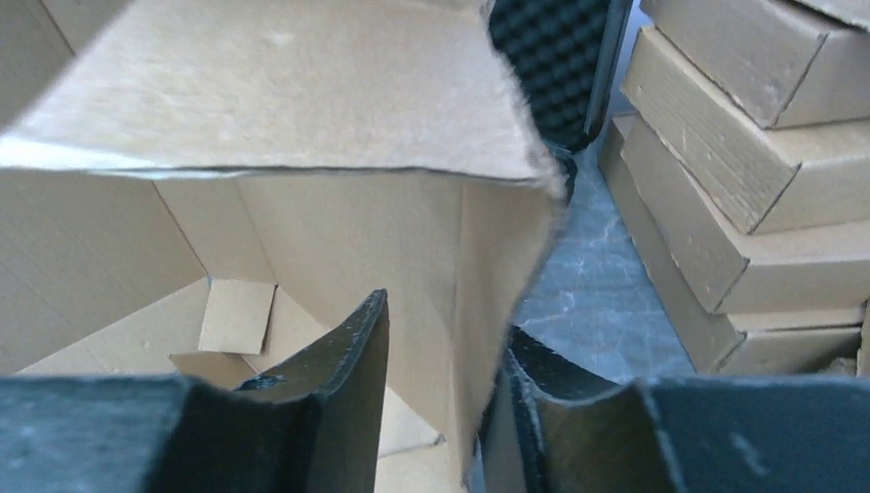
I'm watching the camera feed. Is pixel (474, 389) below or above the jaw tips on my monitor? below
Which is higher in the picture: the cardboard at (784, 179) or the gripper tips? the cardboard at (784, 179)
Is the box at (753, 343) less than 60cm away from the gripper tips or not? yes
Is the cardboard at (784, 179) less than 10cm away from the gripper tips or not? no
